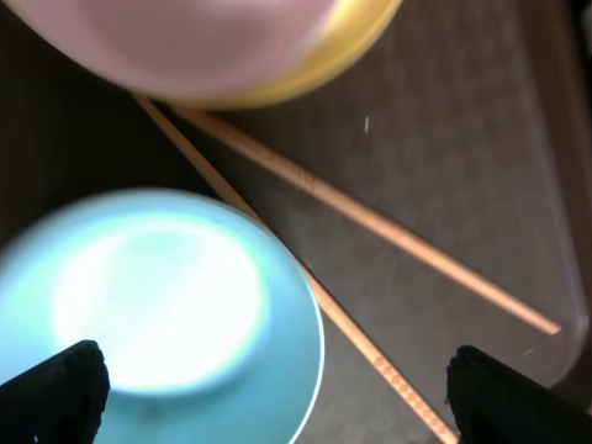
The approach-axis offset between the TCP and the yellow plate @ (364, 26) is 0.13 m.
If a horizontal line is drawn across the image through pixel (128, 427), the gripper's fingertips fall above it.
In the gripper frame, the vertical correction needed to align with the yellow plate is 0.07 m up.
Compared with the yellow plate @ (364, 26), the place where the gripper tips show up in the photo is lower.
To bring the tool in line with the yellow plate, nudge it right.
